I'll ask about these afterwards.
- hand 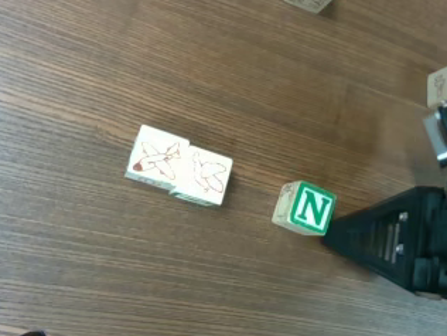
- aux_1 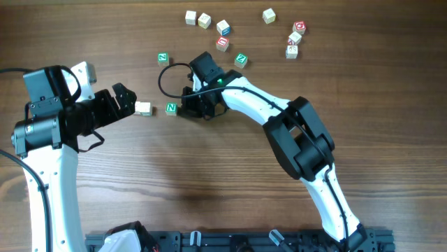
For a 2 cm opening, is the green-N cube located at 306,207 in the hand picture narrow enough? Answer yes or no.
no
